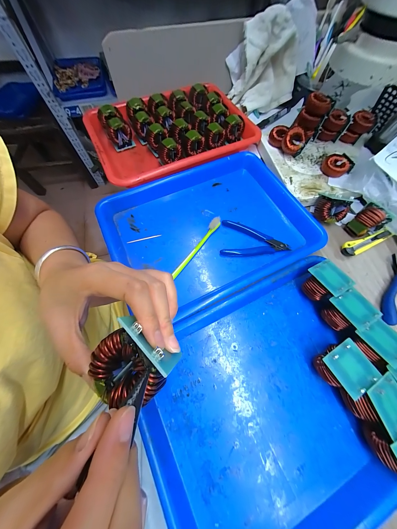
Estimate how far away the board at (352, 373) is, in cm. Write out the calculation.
Opposite edges: (333, 348), (368, 389)
Actual size ≈ 6.7 cm
Apparent size = √((368 − 333)² + (389 − 348)²) = 54 px
Focal length ≈ 180 px
Depth = focal length × actual size ÷ apparent size = 180 × 6.7 ÷ 54 = 22.3 cm
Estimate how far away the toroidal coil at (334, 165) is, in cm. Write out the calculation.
Opposite edges: (320, 166), (352, 165)
Actual size ≈ 6.2 cm
Apparent size = √((352 − 320)² + (166 − 165)²) = 32 px
Depth = focal length × actual size ÷ apparent size = 180 × 6.2 ÷ 32 = 34.9 cm
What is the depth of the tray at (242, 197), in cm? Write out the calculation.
Opposite edges: (111, 259), (295, 199)
Actual size ≈ 34.6 cm
Apparent size = √((295 − 111)² + (259 − 199)²) = 194 px
Depth = focal length × actual size ÷ apparent size = 180 × 34.6 ÷ 194 = 32.1 cm
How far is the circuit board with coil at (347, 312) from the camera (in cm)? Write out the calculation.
Opposite edges: (332, 297), (364, 327)
Actual size ≈ 6.1 cm
Apparent size = √((364 − 332)² + (327 − 297)²) = 44 px
Depth = focal length × actual size ÷ apparent size = 180 × 6.1 ÷ 44 = 25.0 cm
